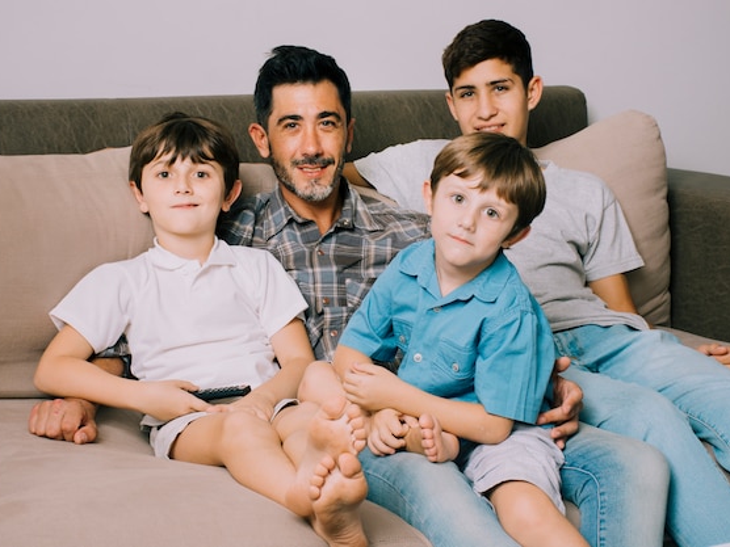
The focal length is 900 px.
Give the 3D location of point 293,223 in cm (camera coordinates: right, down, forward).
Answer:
(-14, -10, 175)

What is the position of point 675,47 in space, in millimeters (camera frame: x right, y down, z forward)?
(1012, -736, 2916)

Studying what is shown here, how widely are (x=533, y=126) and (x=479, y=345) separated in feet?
3.82

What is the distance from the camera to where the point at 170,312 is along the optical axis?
5.03ft

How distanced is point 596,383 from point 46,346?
0.94m

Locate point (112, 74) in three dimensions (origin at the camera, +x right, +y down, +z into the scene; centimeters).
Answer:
(-58, -46, 207)

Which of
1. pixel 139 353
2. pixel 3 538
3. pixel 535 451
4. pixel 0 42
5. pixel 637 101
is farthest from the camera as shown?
pixel 637 101

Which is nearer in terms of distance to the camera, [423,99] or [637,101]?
[423,99]

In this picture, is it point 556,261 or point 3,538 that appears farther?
point 556,261

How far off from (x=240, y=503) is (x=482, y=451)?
366 millimetres

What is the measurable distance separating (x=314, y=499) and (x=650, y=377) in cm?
79

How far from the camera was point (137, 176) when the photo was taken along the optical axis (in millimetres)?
1613

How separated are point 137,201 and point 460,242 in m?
0.65

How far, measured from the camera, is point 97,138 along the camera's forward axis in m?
1.79

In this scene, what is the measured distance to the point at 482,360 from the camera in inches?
50.6

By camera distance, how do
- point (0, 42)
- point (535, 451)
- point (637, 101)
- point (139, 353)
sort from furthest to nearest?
point (637, 101)
point (0, 42)
point (139, 353)
point (535, 451)

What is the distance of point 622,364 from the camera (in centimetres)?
164

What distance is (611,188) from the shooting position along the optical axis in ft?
6.65

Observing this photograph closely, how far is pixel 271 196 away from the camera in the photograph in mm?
1777

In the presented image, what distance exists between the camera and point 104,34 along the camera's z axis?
2.05 metres

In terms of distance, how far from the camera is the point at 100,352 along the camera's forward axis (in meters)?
1.51

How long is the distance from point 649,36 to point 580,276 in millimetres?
1356

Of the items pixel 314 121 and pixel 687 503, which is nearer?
pixel 687 503
